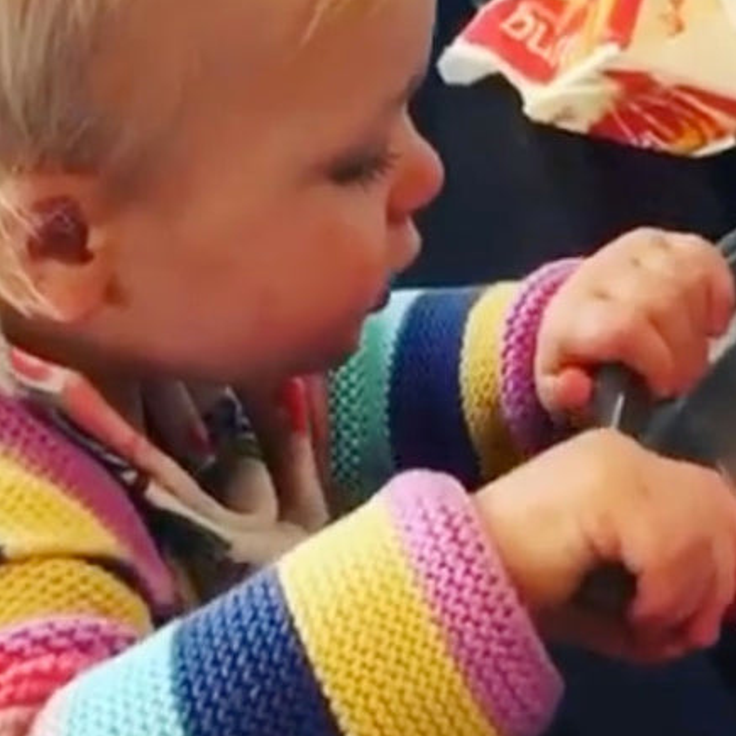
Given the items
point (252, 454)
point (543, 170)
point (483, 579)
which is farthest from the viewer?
point (543, 170)

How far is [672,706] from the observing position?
30.6 inches

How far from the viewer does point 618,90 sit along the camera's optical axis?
40.0 inches

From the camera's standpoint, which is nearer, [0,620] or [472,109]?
[0,620]

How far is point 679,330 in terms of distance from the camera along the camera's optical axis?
2.55ft

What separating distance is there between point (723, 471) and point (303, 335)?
0.13 meters

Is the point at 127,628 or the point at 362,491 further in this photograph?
the point at 362,491

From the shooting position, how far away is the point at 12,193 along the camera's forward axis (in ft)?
2.27

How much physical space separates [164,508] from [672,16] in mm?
337

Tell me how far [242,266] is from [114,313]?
1.5 inches

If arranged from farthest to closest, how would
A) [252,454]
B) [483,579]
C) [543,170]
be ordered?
[543,170] > [252,454] > [483,579]

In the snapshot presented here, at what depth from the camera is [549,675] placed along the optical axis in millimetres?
655

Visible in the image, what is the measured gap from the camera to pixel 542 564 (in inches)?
25.9

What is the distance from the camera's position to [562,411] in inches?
32.7

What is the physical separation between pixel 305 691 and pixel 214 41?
0.50 feet

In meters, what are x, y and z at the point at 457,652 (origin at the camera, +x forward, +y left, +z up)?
(0.65, -0.02, -0.06)

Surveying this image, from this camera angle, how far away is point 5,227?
27.5 inches

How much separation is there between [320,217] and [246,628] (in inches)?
4.6

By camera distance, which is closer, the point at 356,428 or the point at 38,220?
the point at 38,220

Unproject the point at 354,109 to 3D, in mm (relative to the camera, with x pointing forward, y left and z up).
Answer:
(703, 3, 64)

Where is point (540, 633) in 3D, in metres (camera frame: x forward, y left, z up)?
(0.69, -0.04, -0.06)

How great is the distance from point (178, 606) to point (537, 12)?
364 mm

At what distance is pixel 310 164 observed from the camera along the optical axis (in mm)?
706
